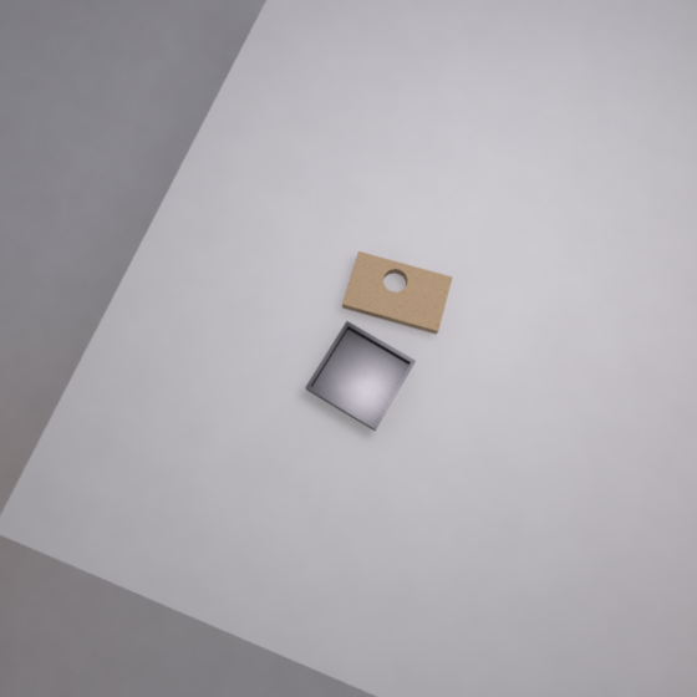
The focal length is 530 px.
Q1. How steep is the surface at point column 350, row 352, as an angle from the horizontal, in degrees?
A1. 0

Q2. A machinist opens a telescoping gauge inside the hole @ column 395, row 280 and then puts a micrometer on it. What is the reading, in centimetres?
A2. 3.2

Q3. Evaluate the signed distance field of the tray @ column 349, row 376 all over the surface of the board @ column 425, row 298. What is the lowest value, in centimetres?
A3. 2.1

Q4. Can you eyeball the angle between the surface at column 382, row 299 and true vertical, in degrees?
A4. 90

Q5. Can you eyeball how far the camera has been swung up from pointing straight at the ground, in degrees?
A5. 13

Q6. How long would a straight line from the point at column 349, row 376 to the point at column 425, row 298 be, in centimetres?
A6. 14.3

